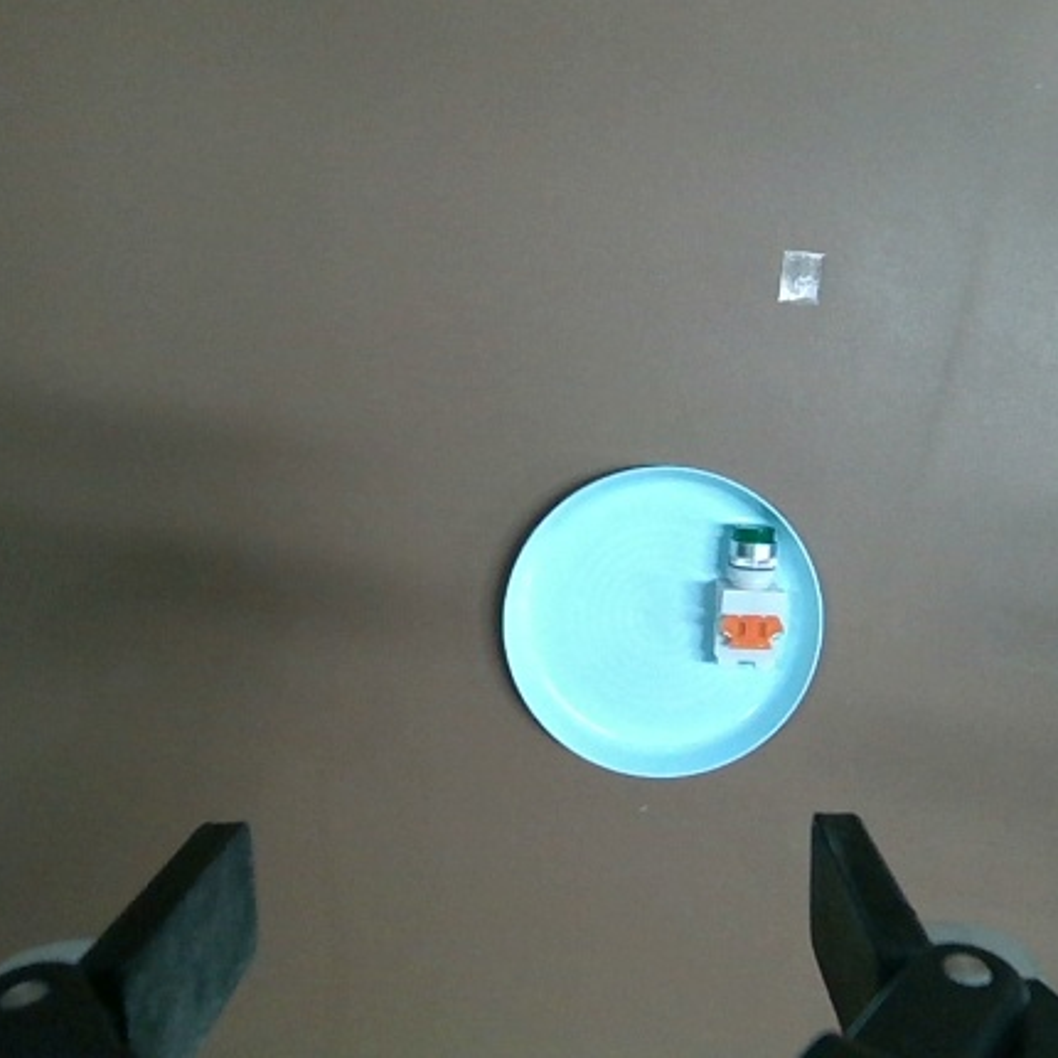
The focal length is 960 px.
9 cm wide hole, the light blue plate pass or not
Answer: No.
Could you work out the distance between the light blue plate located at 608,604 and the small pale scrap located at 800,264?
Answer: approx 22.4 cm
